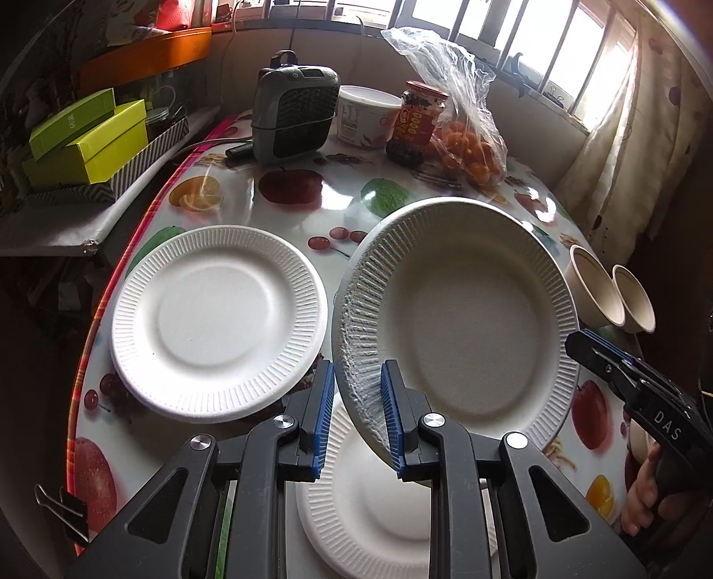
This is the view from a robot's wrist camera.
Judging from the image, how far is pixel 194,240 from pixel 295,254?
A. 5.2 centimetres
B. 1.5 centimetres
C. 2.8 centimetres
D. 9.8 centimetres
D
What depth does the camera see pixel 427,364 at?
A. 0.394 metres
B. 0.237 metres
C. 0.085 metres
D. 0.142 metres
D
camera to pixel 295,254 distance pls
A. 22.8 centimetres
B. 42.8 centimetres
A
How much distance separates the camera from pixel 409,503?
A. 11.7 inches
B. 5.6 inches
B
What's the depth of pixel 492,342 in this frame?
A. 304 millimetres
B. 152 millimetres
B
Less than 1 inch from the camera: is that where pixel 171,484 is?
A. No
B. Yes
A
